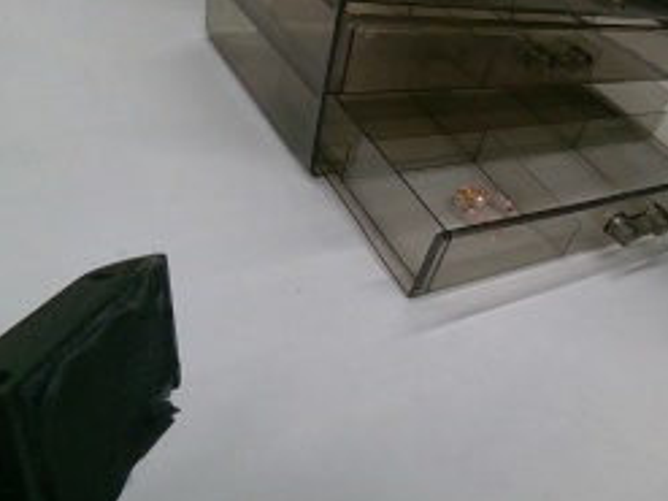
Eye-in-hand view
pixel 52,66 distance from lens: 27.3 cm
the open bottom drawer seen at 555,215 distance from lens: 21.2 cm
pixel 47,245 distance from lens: 19.4 cm
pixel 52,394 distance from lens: 6.6 cm
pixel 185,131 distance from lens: 25.6 cm
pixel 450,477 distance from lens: 15.7 cm
